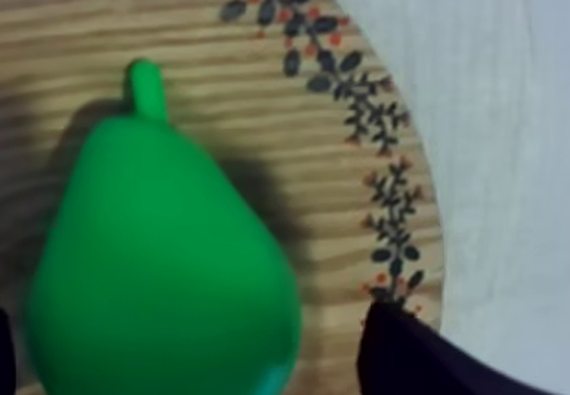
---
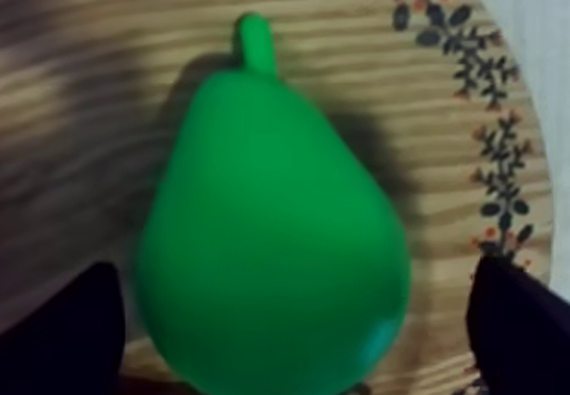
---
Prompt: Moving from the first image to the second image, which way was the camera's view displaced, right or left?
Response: left

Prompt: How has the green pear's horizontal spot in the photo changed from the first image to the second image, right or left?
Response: right

